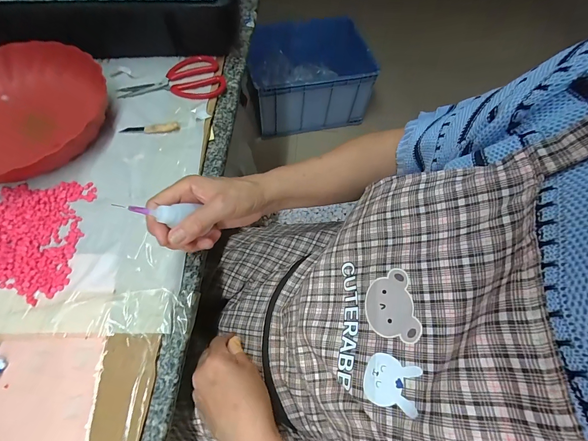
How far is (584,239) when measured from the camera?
15.5 cm

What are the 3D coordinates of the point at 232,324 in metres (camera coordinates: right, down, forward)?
(-0.086, 0.146, 0.399)

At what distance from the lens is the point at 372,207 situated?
0.254 m

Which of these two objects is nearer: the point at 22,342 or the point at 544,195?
the point at 544,195

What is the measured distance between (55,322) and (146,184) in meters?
0.192

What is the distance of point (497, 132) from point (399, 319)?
164mm

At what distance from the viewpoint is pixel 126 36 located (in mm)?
480

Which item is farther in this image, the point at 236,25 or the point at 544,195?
the point at 236,25

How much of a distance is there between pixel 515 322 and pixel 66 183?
49.9cm

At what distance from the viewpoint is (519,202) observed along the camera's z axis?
182mm

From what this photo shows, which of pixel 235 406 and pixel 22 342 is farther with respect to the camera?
pixel 22 342

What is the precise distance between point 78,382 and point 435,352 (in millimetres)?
332

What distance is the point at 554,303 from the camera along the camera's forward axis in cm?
15.6

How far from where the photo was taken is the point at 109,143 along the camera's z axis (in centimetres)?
41.9

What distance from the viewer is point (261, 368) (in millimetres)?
351

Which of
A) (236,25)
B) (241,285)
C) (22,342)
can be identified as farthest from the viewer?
(236,25)

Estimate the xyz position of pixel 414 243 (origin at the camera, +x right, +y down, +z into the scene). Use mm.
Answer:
(95, 18, 223)

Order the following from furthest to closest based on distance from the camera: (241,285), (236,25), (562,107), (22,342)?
(236,25)
(241,285)
(22,342)
(562,107)

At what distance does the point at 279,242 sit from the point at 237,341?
0.148m

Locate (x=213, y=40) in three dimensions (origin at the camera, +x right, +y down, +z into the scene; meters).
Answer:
(-0.139, -0.311, 0.492)

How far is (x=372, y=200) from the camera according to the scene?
26.7cm

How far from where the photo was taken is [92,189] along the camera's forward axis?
0.385 metres

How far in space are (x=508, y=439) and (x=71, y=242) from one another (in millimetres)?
439
